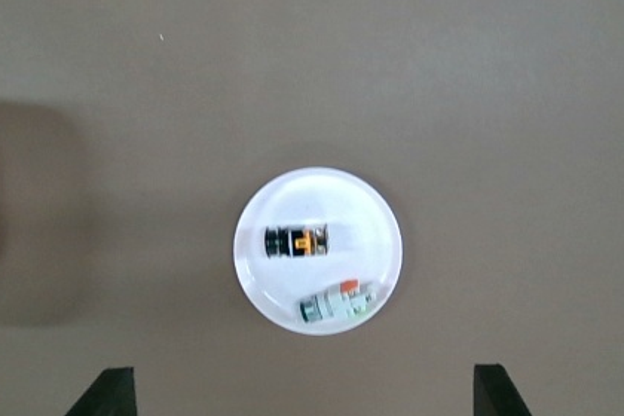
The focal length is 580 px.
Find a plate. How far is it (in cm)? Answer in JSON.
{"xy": [287, 265], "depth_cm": 64.5}
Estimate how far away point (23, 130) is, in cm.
64.5
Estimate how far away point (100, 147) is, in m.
0.645
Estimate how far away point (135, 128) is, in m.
0.643
